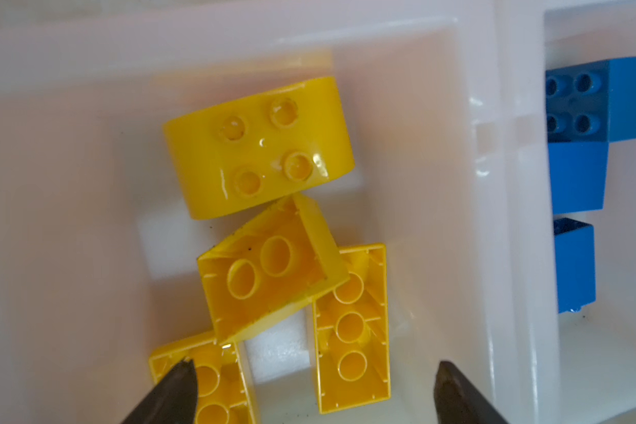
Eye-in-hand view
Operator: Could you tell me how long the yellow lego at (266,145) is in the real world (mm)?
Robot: 58 millimetres.
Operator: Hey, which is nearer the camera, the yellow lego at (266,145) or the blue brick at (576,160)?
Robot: The yellow lego.
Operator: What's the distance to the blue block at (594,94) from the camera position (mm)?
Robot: 146 millimetres.
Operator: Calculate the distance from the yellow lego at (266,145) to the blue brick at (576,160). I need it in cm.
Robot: 14.8 centimetres.
